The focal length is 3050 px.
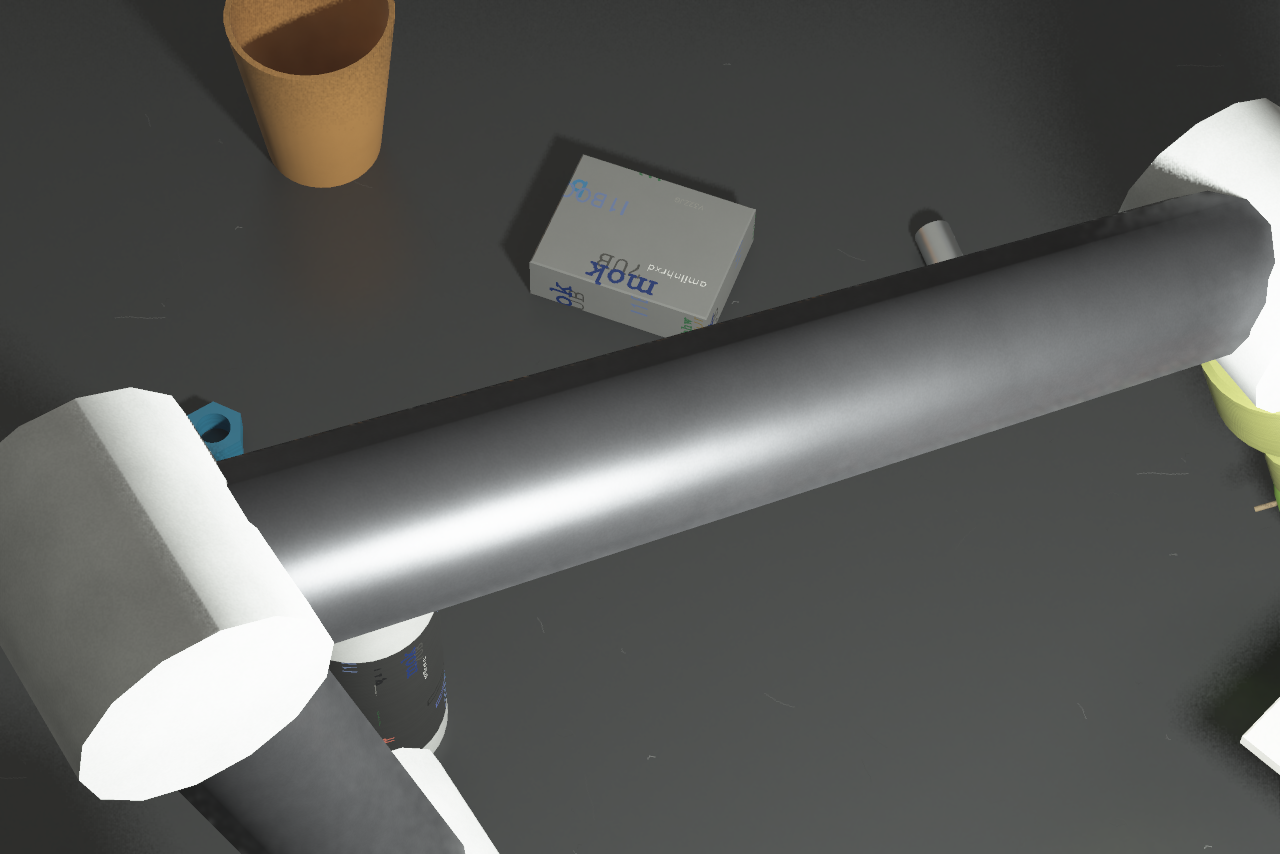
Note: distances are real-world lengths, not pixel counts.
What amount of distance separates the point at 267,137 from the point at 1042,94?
0.40m

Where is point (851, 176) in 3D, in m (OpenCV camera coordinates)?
(0.107, -0.126, 1.535)

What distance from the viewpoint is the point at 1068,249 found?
1018 millimetres

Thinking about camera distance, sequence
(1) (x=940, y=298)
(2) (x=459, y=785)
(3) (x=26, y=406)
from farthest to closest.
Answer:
(3) (x=26, y=406) > (2) (x=459, y=785) > (1) (x=940, y=298)

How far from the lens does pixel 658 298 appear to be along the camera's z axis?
1.46 metres

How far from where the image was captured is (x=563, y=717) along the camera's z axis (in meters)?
1.37

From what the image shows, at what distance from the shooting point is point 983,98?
5.128ft

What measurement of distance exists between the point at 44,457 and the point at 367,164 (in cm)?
72.5

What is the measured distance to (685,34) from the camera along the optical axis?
5.188 ft

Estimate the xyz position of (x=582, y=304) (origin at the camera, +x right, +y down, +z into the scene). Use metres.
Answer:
(-0.028, -0.060, 1.485)

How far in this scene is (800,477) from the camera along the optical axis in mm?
946

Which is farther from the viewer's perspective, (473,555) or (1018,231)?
(1018,231)

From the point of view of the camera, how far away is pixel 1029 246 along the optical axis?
1.02 m

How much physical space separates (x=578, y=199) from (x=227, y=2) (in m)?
0.19

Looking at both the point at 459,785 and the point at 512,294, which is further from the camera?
the point at 512,294

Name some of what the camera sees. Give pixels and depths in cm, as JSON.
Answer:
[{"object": "box", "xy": [641, 249], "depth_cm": 147.5}]

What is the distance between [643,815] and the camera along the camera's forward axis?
1.35 m

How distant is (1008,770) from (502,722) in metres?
0.23
